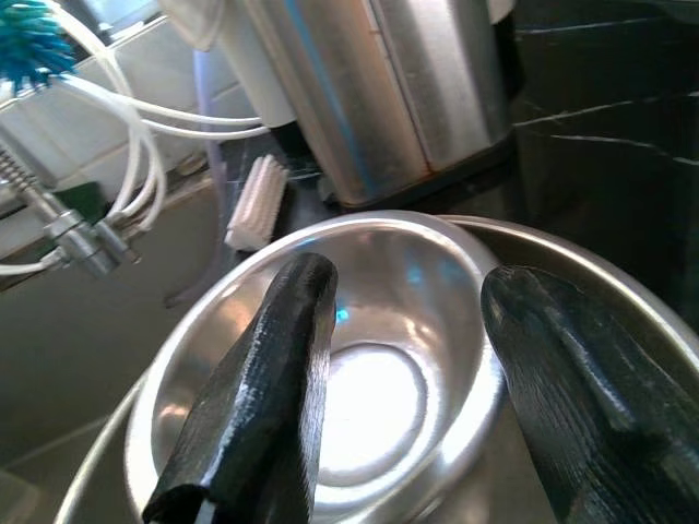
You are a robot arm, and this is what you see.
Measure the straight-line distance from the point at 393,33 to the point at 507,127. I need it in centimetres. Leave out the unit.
8.6

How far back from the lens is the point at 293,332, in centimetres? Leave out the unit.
6.7

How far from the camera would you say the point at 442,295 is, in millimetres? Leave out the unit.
147

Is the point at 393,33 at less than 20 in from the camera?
Yes.

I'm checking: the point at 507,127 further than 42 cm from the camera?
No.

